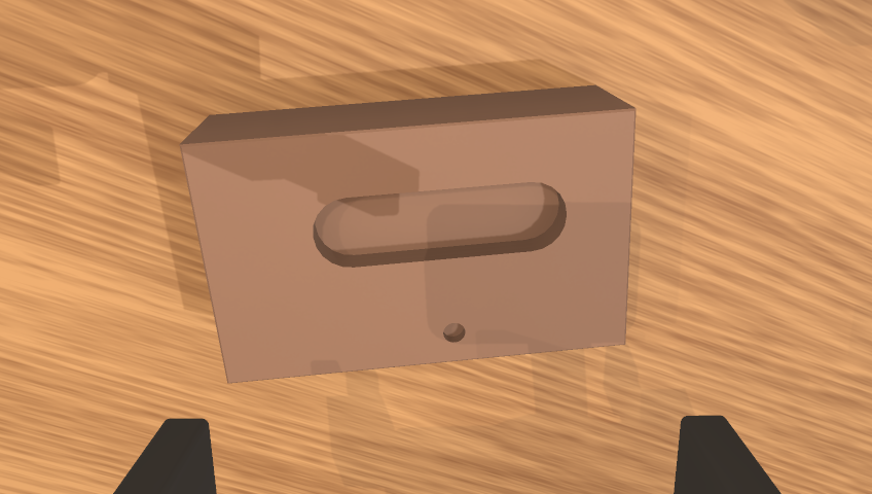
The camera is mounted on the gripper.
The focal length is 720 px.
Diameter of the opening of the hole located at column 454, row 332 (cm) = 0.5
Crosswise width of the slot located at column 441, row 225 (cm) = 1.7
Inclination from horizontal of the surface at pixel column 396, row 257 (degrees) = 90
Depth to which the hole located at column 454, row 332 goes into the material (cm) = 0.3
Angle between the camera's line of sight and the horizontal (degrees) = 67
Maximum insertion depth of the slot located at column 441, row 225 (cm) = 0.8
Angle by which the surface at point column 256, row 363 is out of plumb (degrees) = 90
